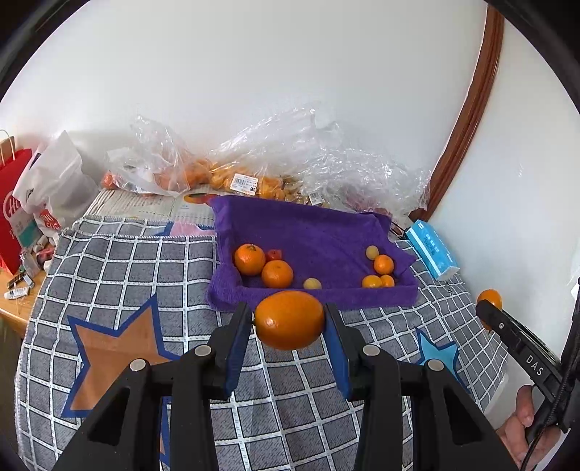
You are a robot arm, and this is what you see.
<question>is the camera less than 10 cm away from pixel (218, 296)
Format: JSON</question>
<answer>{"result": false}</answer>
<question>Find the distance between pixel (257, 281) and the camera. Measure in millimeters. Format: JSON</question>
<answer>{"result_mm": 299}</answer>
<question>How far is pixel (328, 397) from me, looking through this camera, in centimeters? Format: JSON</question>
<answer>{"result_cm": 20.6}</answer>
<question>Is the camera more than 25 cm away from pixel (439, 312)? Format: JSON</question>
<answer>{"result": true}</answer>
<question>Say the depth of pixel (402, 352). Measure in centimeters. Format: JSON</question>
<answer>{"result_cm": 27.7}</answer>
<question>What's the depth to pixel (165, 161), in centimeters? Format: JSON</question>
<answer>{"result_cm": 28.3}</answer>
